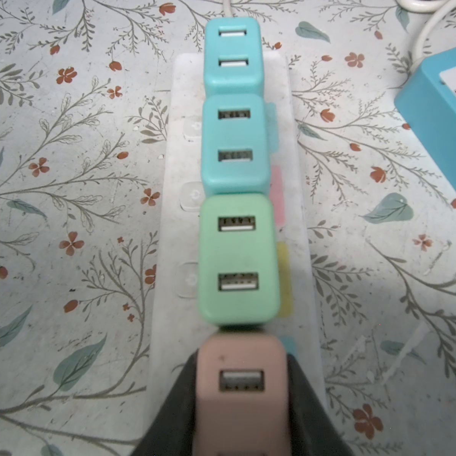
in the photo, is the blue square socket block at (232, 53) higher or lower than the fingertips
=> higher
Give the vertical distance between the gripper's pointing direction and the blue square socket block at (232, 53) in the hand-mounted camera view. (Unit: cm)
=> up by 9.9
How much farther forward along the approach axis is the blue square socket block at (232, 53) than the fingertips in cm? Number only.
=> 6.7
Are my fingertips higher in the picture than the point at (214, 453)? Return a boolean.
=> true
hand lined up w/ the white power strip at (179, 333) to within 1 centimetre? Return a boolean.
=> false
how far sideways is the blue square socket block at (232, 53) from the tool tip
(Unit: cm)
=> left by 0.3
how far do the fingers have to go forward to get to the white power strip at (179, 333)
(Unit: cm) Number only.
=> 2.2
